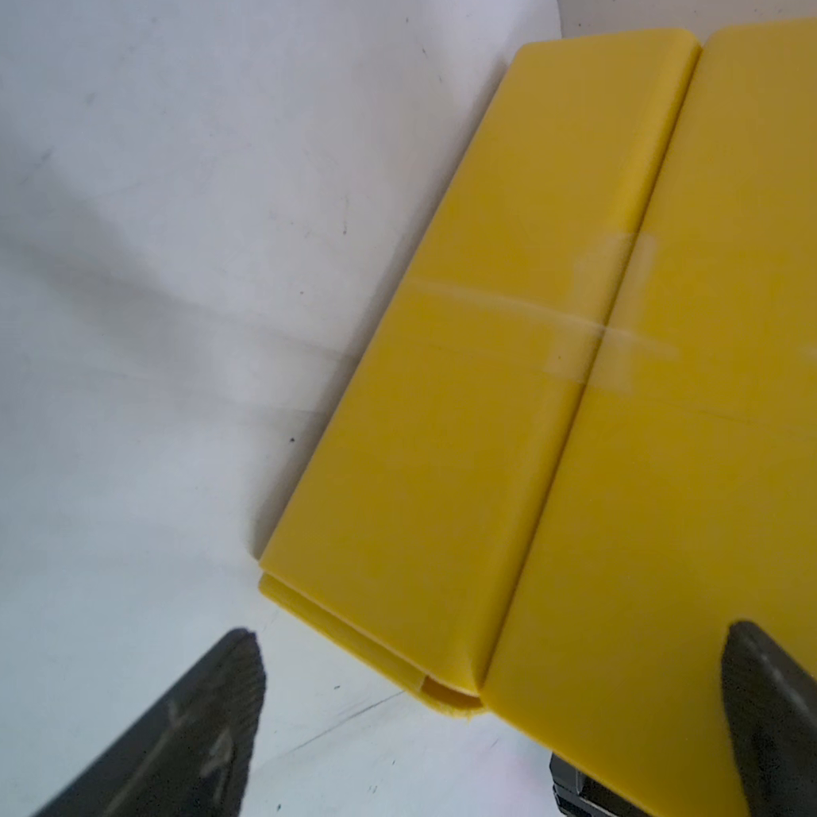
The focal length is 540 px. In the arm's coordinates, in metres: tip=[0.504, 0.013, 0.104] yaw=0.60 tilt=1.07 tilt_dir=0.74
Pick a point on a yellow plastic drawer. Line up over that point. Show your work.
Yellow plastic drawer: pixel (398, 547)
Going straight down, the gripper lands at: (183, 499)
Offset right in the image ≈ 0.025 m
Offset up in the image ≈ -0.013 m
Image right, in the arm's axes = (cos(yaw), sin(yaw)) = (cos(0.60), sin(0.60)) = (0.825, 0.565)
Image up, in the arm's axes = (-sin(yaw), cos(yaw)) = (-0.565, 0.825)
Move = offset right × image right + offset up × image up = 0.025 × (0.825, 0.565) + (-0.013) × (-0.565, 0.825) = (0.028, 0.003) m
Goal = tip + move = (0.504, 0.013) + (0.028, 0.003) = (0.532, 0.016) m
Length of the move = √(0.028² + 0.003²) = 0.028 m
Lined up already (within 0.02 m)? 0.028 ≥ 0.02, so no
